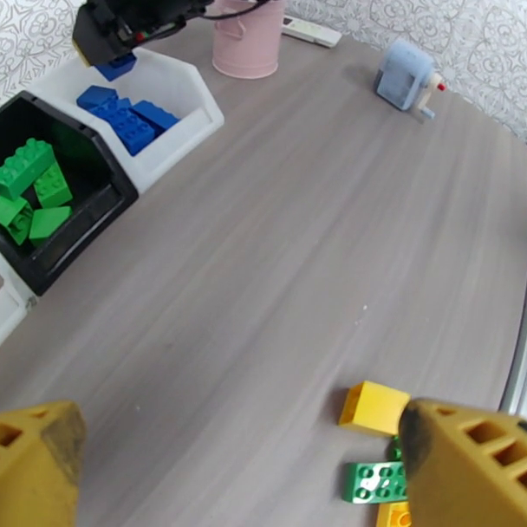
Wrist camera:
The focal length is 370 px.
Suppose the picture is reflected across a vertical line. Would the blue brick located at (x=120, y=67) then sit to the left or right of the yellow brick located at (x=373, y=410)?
right
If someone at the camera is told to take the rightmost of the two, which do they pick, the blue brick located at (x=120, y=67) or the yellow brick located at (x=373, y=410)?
the yellow brick
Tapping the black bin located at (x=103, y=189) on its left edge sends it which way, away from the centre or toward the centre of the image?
toward the centre
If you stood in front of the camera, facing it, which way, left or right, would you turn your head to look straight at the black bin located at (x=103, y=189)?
right
